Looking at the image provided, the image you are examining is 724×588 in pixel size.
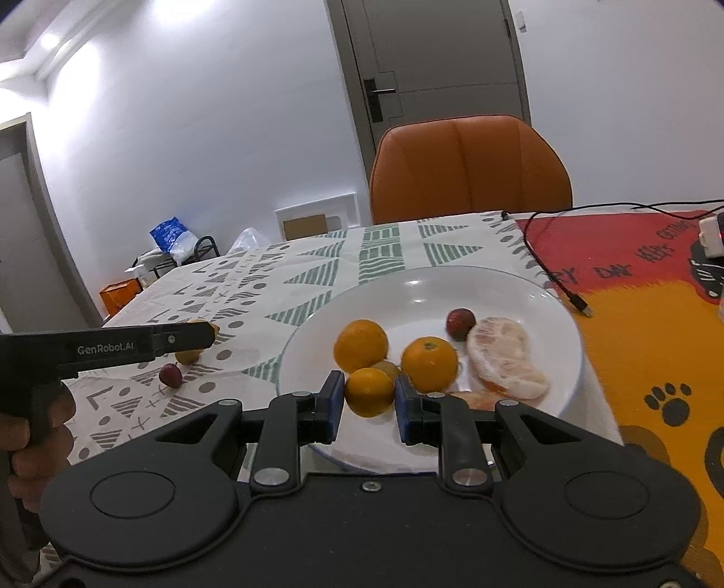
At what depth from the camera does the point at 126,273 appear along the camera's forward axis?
1.886m

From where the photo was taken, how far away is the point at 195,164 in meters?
1.672

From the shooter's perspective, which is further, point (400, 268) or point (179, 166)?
point (179, 166)

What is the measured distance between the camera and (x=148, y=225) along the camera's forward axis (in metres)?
1.885

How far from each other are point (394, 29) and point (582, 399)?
5.718 feet

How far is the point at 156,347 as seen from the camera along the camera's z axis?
15.5 cm

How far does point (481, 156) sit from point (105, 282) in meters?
2.859

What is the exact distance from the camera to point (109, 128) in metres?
1.521

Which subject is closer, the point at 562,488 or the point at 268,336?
the point at 562,488

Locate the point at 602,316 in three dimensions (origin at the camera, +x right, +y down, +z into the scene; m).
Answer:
(0.208, 0.016, 0.255)

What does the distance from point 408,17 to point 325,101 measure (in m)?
0.620

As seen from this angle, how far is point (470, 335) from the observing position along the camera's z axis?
23.2cm

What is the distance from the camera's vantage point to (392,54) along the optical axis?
1327mm

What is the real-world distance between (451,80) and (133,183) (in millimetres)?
2023

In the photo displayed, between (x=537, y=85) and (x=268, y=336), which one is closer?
(x=268, y=336)

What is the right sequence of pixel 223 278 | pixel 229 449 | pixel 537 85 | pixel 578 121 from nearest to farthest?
pixel 229 449, pixel 223 278, pixel 578 121, pixel 537 85

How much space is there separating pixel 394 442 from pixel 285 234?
174.7 cm

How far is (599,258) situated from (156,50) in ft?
7.615

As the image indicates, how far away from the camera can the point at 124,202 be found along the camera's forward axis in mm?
1801

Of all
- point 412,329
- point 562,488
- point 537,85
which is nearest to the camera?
point 562,488

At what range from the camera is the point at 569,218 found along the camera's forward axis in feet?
1.497

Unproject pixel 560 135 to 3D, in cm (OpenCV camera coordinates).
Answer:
(79.1, -68.6, 113.7)

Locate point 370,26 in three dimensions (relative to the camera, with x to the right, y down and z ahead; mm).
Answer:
(-10, -1330, 1252)
